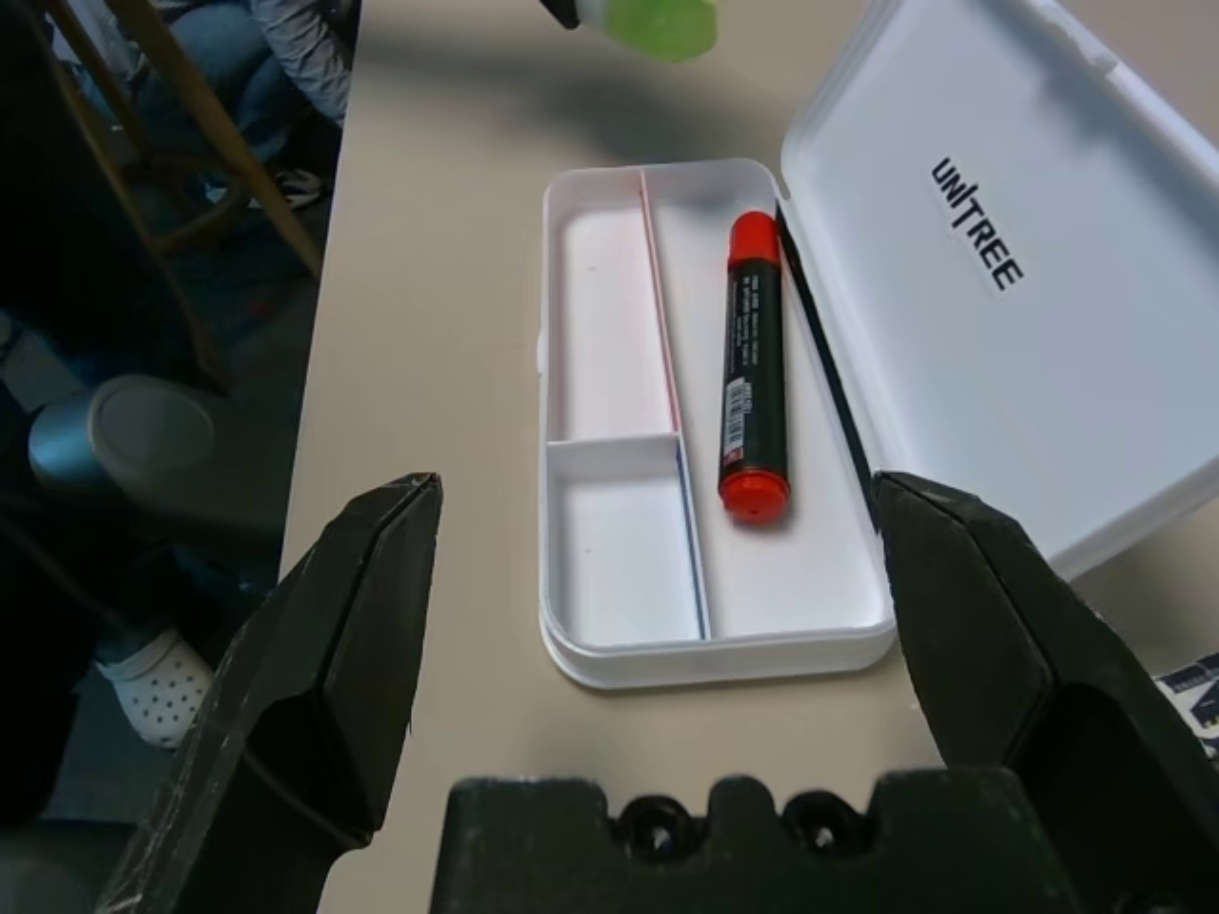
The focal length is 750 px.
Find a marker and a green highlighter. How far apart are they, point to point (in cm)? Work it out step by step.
Marker: pixel (755, 490), depth ≈ 19.0 cm
Green highlighter: pixel (667, 29), depth ≈ 24.7 cm
Offset across the image ≈ 15.1 cm
Depth offset = 24.7 − 19.0 = 5.7 cm
Distance = √(offset across the image² + depth offset²) = √(15.1² + 5.7²) = 16.1 cm
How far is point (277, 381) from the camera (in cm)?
133.5
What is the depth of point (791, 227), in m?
0.26
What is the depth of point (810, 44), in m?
0.37
